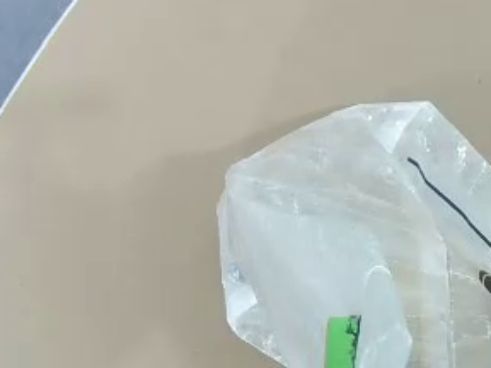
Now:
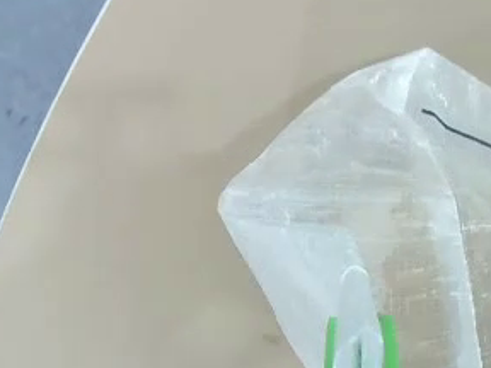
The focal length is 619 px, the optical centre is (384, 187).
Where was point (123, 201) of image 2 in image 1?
[51, 252]
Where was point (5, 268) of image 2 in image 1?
out of view
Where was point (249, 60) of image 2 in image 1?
[198, 114]
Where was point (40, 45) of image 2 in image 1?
out of view
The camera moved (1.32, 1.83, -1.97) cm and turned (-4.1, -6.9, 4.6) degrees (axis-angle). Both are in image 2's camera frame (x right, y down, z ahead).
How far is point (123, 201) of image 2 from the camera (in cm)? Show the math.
Match in image 1: (51, 252)
Lens distortion: too large to triangulate
Estimated depth ≈ 35.3 cm
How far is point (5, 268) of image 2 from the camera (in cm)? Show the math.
Match in image 1: out of view, so can't triangulate
Estimated depth ≈ 34.4 cm
